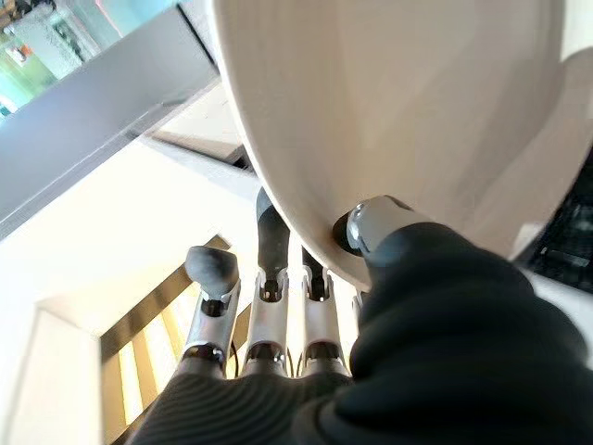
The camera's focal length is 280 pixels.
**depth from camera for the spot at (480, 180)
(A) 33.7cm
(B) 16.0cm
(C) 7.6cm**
(B)

